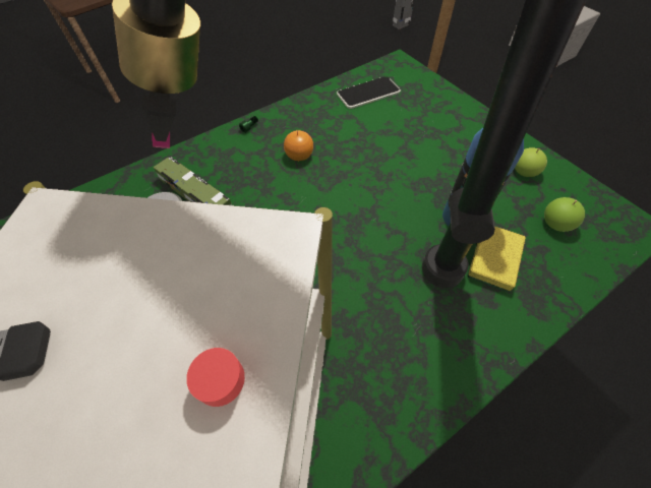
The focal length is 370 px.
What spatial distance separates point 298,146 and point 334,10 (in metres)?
2.23

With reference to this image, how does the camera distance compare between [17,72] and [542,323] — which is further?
[17,72]

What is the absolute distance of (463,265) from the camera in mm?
621

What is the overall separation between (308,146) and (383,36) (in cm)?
194.6

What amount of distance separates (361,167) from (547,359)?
0.94 m

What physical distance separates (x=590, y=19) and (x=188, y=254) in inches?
100.25

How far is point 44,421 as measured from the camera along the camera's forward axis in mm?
237

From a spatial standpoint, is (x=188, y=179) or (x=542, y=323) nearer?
(x=542, y=323)

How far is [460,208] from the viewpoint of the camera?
50.1cm

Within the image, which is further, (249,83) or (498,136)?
(249,83)

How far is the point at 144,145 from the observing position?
1.79 meters

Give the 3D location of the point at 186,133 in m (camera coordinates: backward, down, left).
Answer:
(-1.834, -0.554, 0.697)

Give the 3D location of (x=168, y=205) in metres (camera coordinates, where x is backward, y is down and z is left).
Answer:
(-0.335, -0.035, 0.144)

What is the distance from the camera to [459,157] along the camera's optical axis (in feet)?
2.67

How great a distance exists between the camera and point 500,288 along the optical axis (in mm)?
630

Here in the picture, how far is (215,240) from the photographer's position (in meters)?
0.31

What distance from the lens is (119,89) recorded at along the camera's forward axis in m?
2.04
